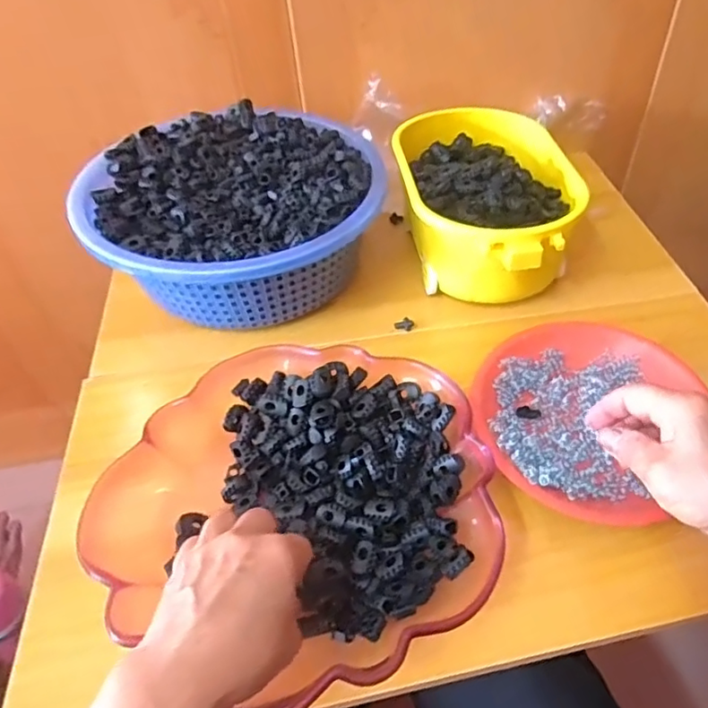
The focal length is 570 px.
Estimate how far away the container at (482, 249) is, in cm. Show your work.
Edges: (406, 202), (589, 202)
Real span ≈ 19.0 cm
Apparent span = 589 - 406 = 183 px
Depth = focal length × real span / apparent span = 570 × 19.0 / 183 = 59.2 cm
